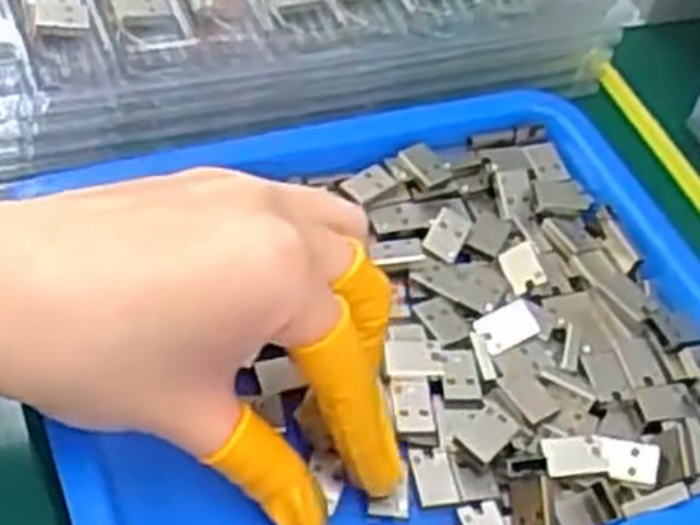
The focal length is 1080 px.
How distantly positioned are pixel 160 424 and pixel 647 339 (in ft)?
0.54

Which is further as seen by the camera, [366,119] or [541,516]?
[366,119]

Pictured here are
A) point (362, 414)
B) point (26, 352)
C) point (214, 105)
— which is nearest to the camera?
point (26, 352)

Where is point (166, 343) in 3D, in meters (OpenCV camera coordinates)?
(-0.042, 0.019, 0.247)

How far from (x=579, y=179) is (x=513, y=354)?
8.5 centimetres

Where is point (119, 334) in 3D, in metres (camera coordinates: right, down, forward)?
(-0.052, 0.016, 0.242)

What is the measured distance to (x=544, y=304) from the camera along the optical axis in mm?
357

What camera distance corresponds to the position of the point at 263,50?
37.1cm

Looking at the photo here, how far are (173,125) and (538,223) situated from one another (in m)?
0.13

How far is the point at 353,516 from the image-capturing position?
1.003 ft

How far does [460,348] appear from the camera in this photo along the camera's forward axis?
13.35 inches

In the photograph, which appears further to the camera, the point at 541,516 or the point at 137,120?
the point at 137,120

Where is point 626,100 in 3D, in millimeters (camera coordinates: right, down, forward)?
(112, -66, 446)

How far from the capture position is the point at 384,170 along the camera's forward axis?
1.235ft

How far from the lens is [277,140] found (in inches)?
14.54

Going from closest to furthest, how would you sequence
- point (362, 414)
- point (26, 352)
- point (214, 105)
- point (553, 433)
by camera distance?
point (26, 352) → point (362, 414) → point (553, 433) → point (214, 105)

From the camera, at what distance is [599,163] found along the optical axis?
1.283 feet

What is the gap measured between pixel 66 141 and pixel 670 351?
20.5cm

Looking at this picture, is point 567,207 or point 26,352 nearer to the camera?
point 26,352

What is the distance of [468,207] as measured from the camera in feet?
1.25

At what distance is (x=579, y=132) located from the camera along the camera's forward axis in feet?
1.30

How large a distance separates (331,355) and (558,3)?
20.6 cm
